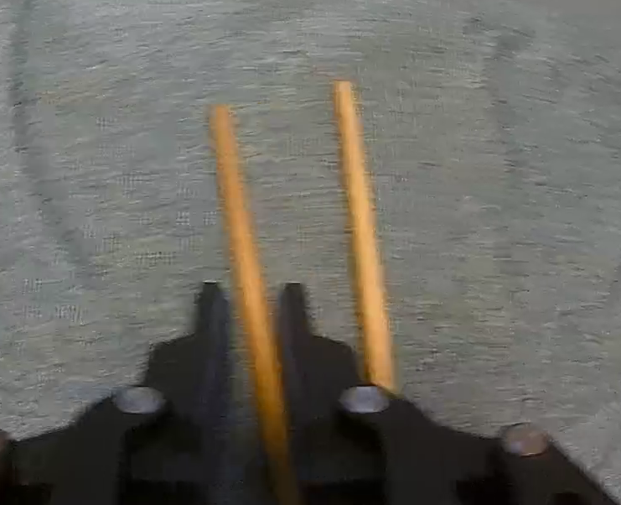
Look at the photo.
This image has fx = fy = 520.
camera range to the point at 530,197:
0.152 metres.
distance camera to the point at 180,297:
0.130 metres.
straight-line distance the point at 131,258 to the point at 594,277:
0.141 metres.
measured distance the point at 530,197 to the point at 590,242:
0.027 metres.
measured distance the point at 180,297 to the point at 487,239:
0.089 metres.
the point at 131,258 vs the point at 590,242 farther:
The point at 590,242.
